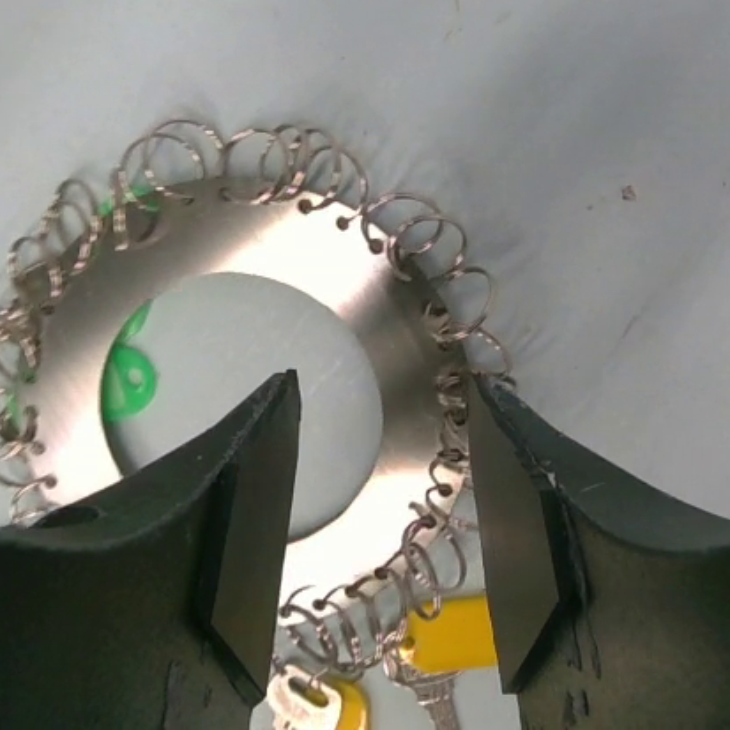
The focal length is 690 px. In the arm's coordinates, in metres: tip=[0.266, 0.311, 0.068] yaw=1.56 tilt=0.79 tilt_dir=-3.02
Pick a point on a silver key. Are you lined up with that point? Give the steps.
Silver key: at (433, 690)
Going straight down, the gripper lands at: (408, 349)
Offset right in the picture ~ 0.006 m
Offset up in the picture ~ -0.110 m
Picture right, in the arm's axes = (cos(yaw), sin(yaw)) = (cos(1.56), sin(1.56)) = (0.011, 1.000)
Picture up, in the arm's axes = (-sin(yaw), cos(yaw)) = (-1.000, 0.011)
Move = offset right * picture right + offset up * picture up = 0.006 * (0.011, 1.000) + (-0.110) * (-1.000, 0.011) = (0.110, 0.005) m
New position = tip + move = (0.266, 0.311) + (0.110, 0.005) = (0.376, 0.316) m
Length of the move = sqrt(0.110**2 + 0.005**2) = 0.110 m
Lined up (within 0.02 m)? 0.110 >= 0.02, so no
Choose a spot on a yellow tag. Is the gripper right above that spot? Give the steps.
Yellow tag: at (453, 642)
Going straight down, the gripper lands at: (408, 349)
Offset right in the picture ~ 0.013 m
Offset up in the picture ~ -0.091 m
Picture right, in the arm's axes = (cos(yaw), sin(yaw)) = (cos(1.56), sin(1.56)) = (0.011, 1.000)
Picture up, in the arm's axes = (-sin(yaw), cos(yaw)) = (-1.000, 0.011)
Move = offset right * picture right + offset up * picture up = 0.013 * (0.011, 1.000) + (-0.091) * (-1.000, 0.011) = (0.091, 0.012) m
New position = tip + move = (0.266, 0.311) + (0.091, 0.012) = (0.357, 0.323) m
Length of the move = sqrt(0.091**2 + 0.012**2) = 0.092 m
Lined up (within 0.02 m)? 0.092 >= 0.02, so no
